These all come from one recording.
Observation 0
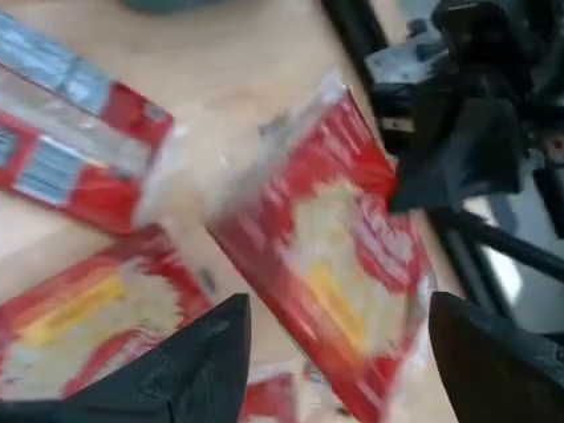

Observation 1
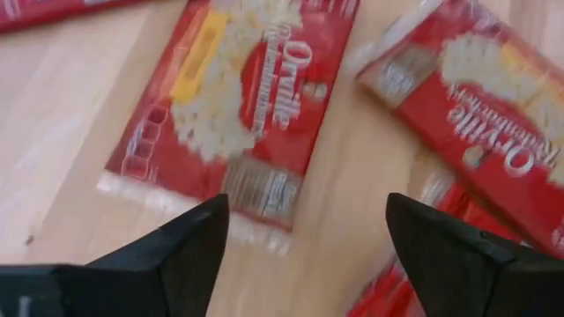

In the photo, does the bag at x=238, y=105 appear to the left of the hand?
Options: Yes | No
Yes
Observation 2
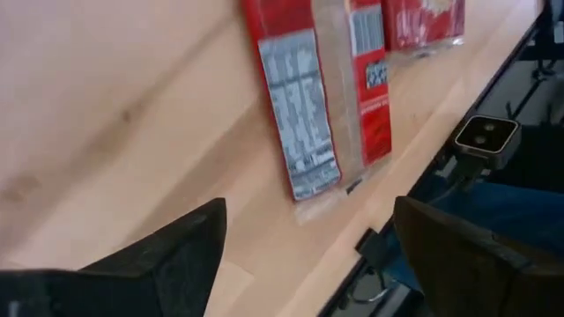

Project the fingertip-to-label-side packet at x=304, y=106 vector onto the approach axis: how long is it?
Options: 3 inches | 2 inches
3 inches
